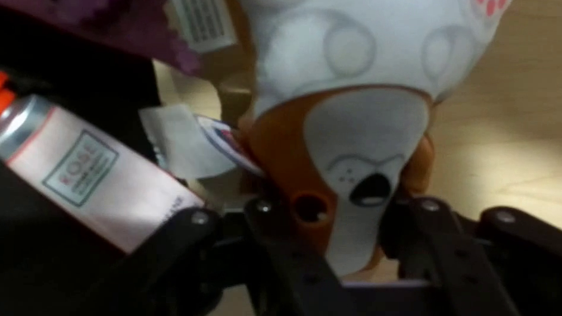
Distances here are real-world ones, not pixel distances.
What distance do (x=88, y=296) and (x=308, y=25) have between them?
0.075m

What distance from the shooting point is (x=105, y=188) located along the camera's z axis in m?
0.119

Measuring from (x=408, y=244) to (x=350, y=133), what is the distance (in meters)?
0.042

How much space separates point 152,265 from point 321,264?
38 mm

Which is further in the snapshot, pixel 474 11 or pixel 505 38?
pixel 505 38

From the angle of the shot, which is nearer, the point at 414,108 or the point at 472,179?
the point at 414,108

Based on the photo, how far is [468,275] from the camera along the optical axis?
0.312 ft

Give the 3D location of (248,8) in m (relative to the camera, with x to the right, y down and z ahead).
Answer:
(-0.008, -0.034, 0.099)

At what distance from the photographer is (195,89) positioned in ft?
0.557

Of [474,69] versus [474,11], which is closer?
[474,11]

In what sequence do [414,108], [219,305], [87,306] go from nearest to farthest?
[87,306] → [414,108] → [219,305]

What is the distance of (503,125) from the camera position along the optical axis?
0.667ft

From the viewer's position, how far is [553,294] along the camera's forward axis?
115 millimetres

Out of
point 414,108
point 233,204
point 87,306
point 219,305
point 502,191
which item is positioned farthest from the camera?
point 502,191

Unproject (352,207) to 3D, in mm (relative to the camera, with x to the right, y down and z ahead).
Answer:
(20, 14, 128)

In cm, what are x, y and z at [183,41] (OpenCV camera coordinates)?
(-2.5, -3.0, 10.9)

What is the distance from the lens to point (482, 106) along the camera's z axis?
0.654 ft

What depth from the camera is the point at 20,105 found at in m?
0.110

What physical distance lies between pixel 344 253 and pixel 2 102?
10.8 cm

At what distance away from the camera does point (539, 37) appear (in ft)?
0.655

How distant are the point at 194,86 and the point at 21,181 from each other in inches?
2.92

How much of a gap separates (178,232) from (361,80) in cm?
5.9

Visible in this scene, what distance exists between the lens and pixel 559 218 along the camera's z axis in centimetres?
21.8
